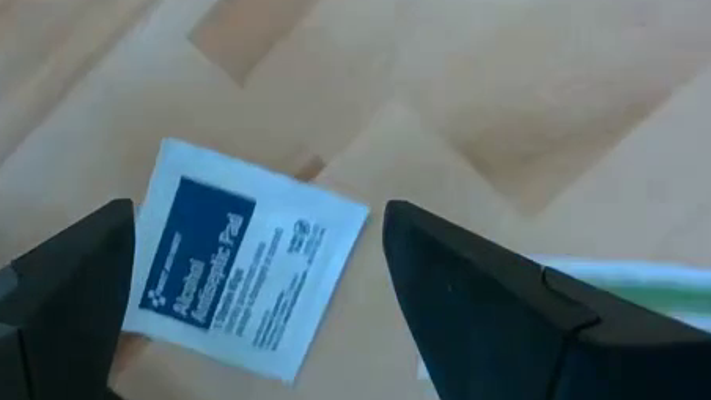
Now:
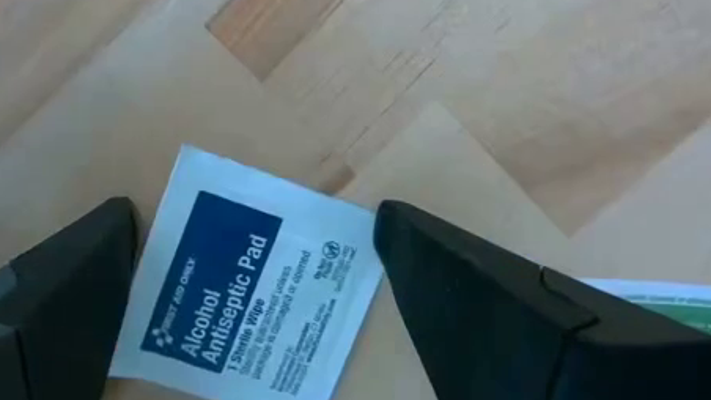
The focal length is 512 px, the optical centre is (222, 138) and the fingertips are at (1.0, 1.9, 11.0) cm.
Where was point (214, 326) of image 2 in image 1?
[201, 290]
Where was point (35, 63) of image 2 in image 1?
[47, 71]
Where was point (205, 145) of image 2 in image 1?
[188, 137]
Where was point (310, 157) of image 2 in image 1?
[287, 149]
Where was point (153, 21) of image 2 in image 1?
[142, 35]
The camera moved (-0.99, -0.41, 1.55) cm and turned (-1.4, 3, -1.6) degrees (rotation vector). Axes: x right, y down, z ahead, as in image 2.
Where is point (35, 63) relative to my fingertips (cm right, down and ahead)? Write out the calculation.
In image 1: (47, 71)
Lens distortion: small
Without the rotation = (47, 71) rotated by (1.4, -3, 1.6) degrees = (18, 51)
Shift in x = 18 - 35 = -17 px
Pixels from centre = 18 - 222 = -204 px
Depth = (focal length * move right - pixels from centre * move ahead) / shift = (512 * (-0.99) - (-204) * 1.55) / (-17) = (-506.88 - (-316.2)) / (-17) = -190.68 / (-17) = 11.2 cm
Right of the camera = (x - centre x) * depth / focal length = (35 - 222) * 11.2 / 512 = -4.1 cm
Down from the camera = (y - centre y) * depth / focal length = (63 - 138) * 11.2 / 512 = -1.6 cm
From the fingertips = (right, down, depth) - fingertips = (-4.1, -1.6, 11.2) - (1.0, 1.9, 11.0) = (-5.1, -3.5, 0.2) cm
Would the fingertips close on that exact spot? no
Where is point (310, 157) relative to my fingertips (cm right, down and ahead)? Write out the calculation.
In image 1: (287, 149)
Lens distortion: small
Without the rotation = (287, 149) rotated by (1.4, -3, 1.6) degrees = (260, 138)
Shift in x = 260 - 310 = -50 px
Pixels from centre = 260 - 222 = 38 px
Depth = (focal length * move right - pixels from centre * move ahead) / shift = (512 * (-0.99) - 38 * 1.55) / (-50) = (-506.88 - 58.9) / (-50) = -565.78 / (-50) = 11.3 cm
Right of the camera = (x - centre x) * depth / focal length = (310 - 222) * 11.3 / 512 = 1.9 cm
Down from the camera = (y - centre y) * depth / focal length = (157 - 138) * 11.3 / 512 = 0.4 cm
From the fingertips = (right, down, depth) - fingertips = (1.9, 0.4, 11.3) - (1.0, 1.9, 11.0) = (0.9, -1.5, 0.3) cm
Would the fingertips close on that exact spot? maybe
